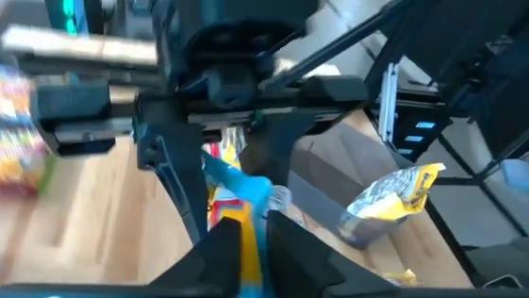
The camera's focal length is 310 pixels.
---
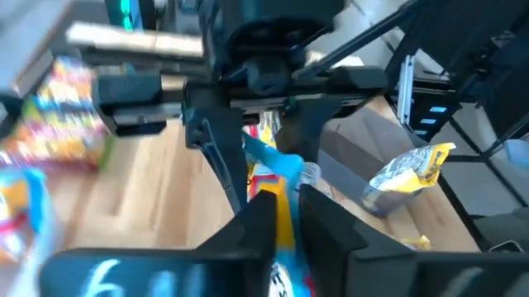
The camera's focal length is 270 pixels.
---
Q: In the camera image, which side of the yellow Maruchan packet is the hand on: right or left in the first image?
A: left
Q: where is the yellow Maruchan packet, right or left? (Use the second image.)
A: right
